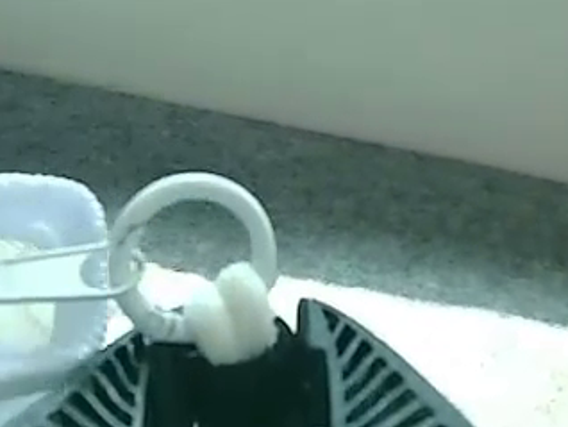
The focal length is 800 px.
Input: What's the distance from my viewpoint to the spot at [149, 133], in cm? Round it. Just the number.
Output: 46
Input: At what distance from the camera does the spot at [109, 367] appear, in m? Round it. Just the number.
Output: 0.11
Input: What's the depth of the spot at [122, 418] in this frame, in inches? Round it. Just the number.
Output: 4
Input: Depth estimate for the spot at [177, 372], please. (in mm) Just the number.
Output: 117
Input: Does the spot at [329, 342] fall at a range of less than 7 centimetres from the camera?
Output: no
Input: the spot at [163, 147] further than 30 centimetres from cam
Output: yes
